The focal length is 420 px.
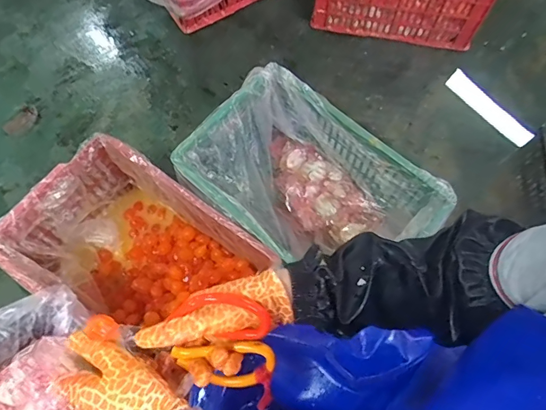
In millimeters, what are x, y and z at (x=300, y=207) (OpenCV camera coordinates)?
(62, 5, 954)

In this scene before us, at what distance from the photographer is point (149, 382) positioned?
391 millimetres

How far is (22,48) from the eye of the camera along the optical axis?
1.16m

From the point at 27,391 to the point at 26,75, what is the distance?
100.7 cm

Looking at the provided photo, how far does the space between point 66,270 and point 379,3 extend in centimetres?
92.9

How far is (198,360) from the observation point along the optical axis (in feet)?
1.38

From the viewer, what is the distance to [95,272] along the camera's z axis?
923 millimetres

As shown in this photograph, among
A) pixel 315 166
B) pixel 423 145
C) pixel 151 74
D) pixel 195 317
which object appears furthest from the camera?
pixel 151 74

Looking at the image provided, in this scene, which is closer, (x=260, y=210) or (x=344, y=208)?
(x=260, y=210)

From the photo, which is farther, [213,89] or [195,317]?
[213,89]

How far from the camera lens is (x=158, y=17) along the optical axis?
4.018 ft

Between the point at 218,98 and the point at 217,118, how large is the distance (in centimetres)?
31.2

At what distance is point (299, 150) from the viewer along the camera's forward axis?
996mm

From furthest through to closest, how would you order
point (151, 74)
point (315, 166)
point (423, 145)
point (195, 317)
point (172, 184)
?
point (151, 74) > point (423, 145) > point (315, 166) > point (172, 184) > point (195, 317)

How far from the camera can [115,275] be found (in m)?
0.94

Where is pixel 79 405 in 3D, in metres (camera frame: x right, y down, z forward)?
(-0.173, 0.179, 0.381)

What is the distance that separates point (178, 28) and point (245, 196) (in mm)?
635

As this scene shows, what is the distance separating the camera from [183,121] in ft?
3.62

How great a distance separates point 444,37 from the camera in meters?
1.06

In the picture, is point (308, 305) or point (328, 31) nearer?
point (308, 305)

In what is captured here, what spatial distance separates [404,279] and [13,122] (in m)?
1.10

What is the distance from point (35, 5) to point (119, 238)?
2.469ft

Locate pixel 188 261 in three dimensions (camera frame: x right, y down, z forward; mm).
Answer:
(-182, 121, 914)
